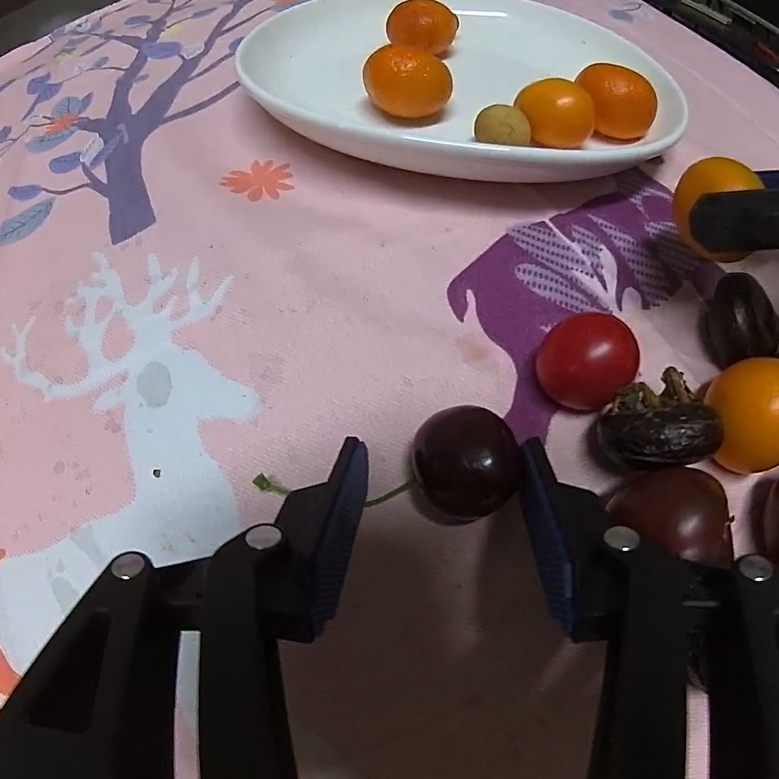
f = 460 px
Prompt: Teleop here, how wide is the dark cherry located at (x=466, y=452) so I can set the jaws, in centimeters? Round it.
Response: About 3 cm, judging by the image.

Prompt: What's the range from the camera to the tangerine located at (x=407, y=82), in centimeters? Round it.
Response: Roughly 18 cm.

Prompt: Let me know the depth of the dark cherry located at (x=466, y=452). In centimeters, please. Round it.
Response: Close to 11 cm.

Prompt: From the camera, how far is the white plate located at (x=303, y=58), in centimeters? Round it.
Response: I'd estimate 24 cm.

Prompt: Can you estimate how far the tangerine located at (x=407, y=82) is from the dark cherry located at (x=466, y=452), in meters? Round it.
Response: 0.16 m

